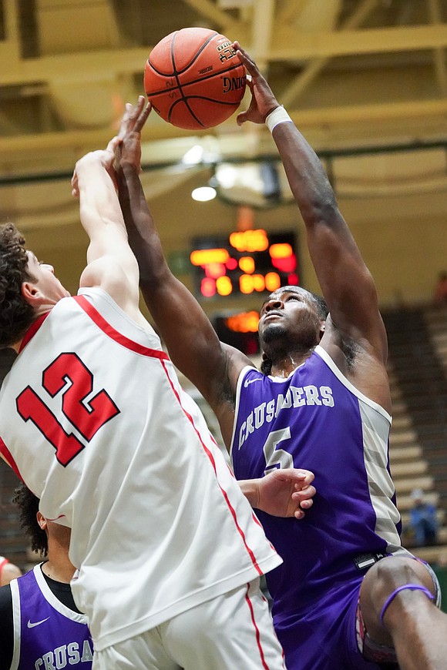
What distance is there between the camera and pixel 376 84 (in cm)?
1508

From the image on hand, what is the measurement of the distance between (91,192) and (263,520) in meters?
1.54

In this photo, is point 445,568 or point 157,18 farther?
point 157,18

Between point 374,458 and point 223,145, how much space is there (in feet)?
36.8

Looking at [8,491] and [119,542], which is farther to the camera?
[8,491]

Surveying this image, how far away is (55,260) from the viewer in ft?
60.3

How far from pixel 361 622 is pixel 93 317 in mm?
1415

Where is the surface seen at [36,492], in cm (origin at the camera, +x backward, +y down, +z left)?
(-295, 53, 63)

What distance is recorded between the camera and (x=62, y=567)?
3381 mm

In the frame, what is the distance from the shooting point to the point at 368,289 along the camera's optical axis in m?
3.79

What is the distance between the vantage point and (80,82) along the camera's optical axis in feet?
39.9

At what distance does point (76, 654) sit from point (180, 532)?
87 centimetres

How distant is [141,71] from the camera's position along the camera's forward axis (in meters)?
12.4

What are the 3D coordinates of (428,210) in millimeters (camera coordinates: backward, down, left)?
(-18938, -2712, -4476)

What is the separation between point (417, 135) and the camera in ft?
52.3

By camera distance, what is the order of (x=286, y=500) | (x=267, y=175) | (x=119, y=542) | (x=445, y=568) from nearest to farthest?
(x=119, y=542) < (x=286, y=500) < (x=445, y=568) < (x=267, y=175)

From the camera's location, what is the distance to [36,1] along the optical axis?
476 inches

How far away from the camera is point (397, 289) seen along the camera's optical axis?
1922 cm

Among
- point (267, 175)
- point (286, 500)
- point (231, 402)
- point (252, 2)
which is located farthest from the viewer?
point (267, 175)

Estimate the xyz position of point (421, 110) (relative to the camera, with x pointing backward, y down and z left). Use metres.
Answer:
(-13.74, -3.55, -3.14)

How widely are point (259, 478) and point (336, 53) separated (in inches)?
364

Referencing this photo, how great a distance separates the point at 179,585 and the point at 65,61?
10.2 meters
